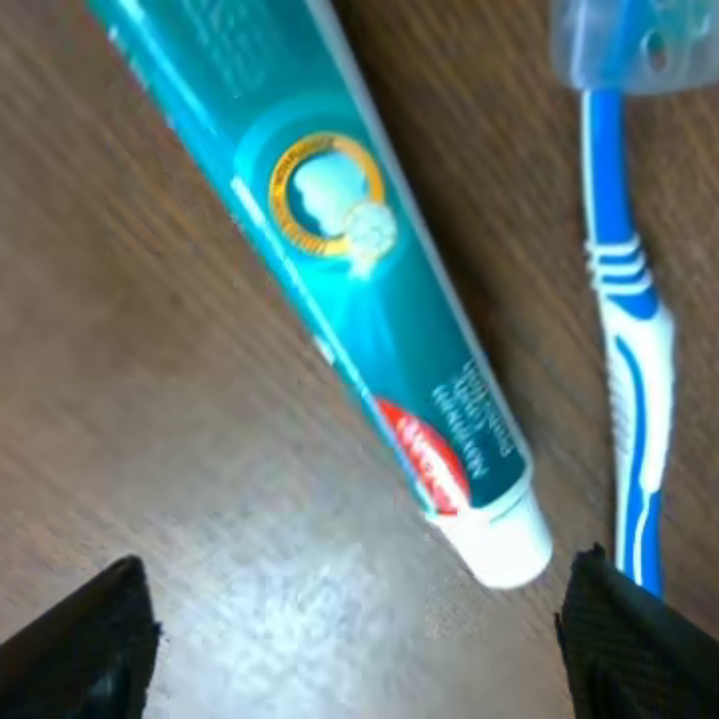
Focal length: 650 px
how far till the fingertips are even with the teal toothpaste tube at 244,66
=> 0.6 inches from the fingertips.
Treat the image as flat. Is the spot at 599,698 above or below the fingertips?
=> The spot at 599,698 appears below the fingertips in the image.
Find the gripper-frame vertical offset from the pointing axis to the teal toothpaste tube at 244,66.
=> You'd move 2.7 inches up.
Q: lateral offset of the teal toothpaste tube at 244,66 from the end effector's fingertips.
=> I'd say 0.5 inches left.
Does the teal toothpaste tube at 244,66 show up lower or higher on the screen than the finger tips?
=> In the image, the teal toothpaste tube at 244,66 appears higher than the finger tips.
